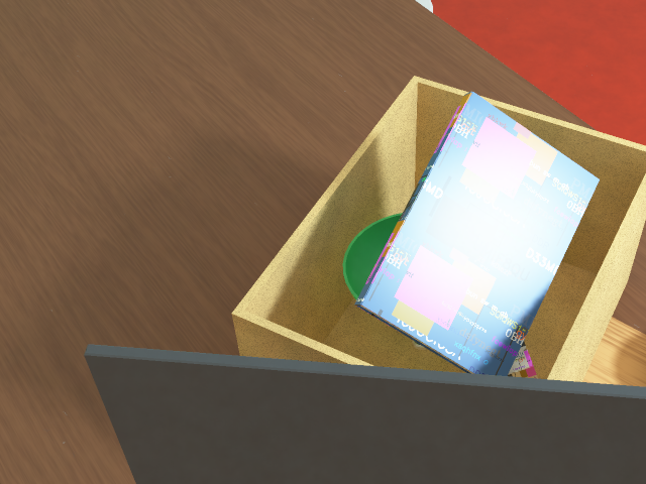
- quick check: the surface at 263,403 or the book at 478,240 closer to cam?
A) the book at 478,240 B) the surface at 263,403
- B
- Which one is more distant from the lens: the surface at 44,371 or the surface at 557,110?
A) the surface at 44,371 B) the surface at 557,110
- B
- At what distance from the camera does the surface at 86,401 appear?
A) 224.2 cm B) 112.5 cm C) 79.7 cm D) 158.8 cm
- B
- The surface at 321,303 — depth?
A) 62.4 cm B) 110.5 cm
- B
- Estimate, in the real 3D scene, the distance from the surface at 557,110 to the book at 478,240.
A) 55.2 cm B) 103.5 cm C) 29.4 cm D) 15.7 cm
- A
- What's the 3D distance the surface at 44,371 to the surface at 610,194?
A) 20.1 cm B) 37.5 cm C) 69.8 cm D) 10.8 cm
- C
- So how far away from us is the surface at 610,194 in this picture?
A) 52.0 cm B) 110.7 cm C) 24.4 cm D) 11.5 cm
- B
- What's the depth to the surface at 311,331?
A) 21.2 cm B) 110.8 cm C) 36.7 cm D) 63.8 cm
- B
